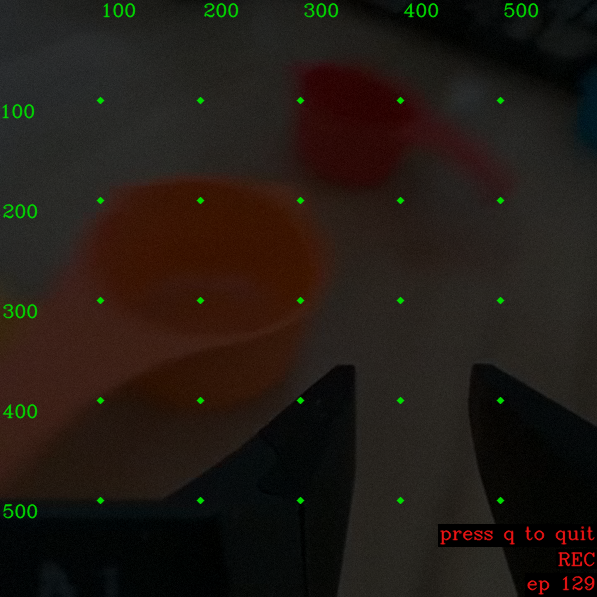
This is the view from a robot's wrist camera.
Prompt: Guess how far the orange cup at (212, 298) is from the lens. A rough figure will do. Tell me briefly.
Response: Around 23 cm.

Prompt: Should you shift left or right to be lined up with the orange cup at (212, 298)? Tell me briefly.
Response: Left, judging by the image.

